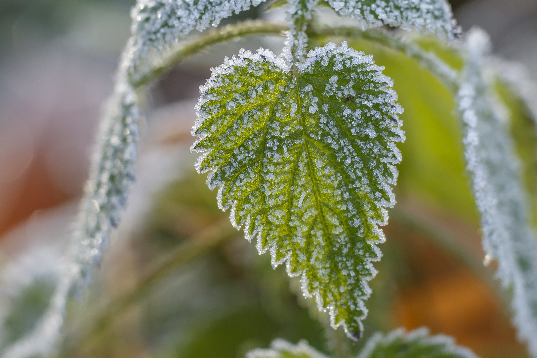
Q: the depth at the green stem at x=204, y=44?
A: About 13.7 centimetres
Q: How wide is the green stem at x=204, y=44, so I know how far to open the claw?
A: About 0.2 centimetres
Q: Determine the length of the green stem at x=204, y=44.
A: About 2.8 centimetres
